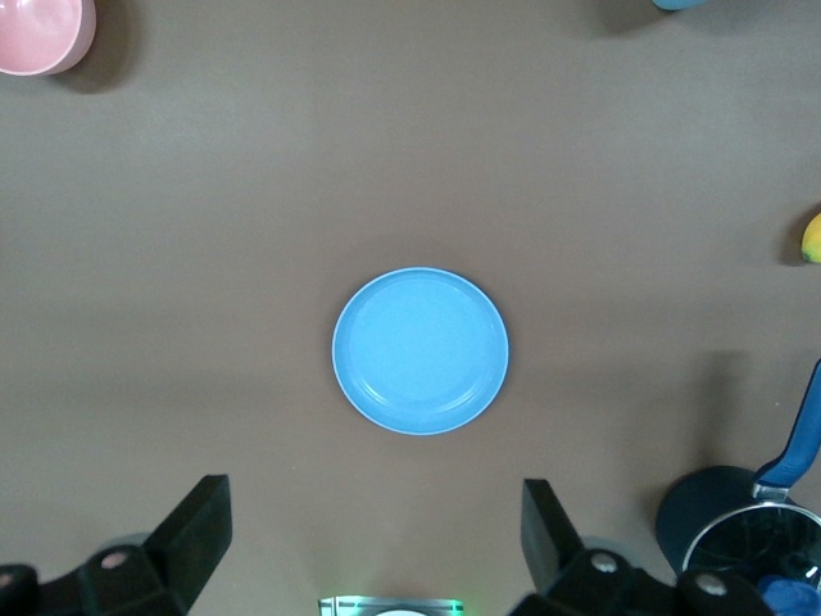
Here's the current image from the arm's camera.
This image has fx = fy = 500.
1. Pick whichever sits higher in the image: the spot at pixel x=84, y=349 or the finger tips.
The spot at pixel x=84, y=349
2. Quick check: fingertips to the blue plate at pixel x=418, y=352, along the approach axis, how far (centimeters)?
Approximately 41.7 centimeters
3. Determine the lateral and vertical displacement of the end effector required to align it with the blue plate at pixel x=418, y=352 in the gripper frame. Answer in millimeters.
21 millimeters to the right; 38 millimeters down
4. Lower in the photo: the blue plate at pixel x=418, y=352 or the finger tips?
The finger tips
